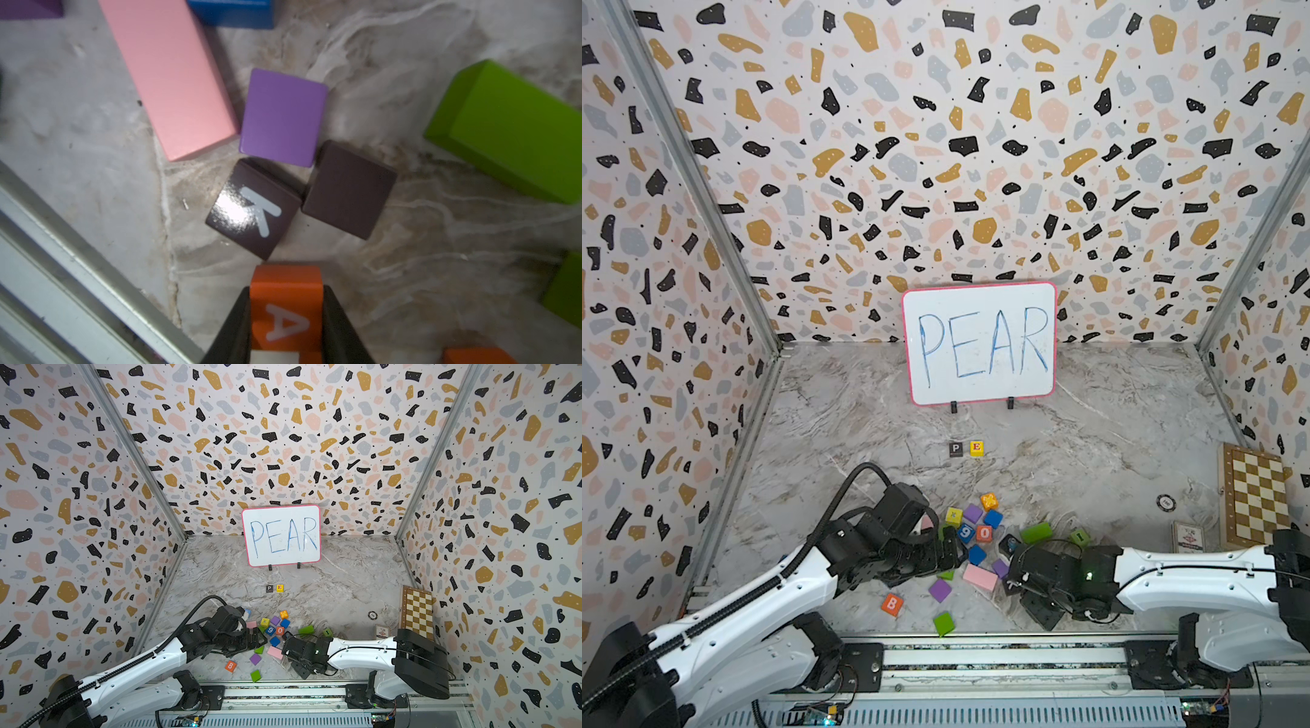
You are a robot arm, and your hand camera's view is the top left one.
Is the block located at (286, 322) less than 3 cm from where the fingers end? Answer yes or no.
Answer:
Yes.
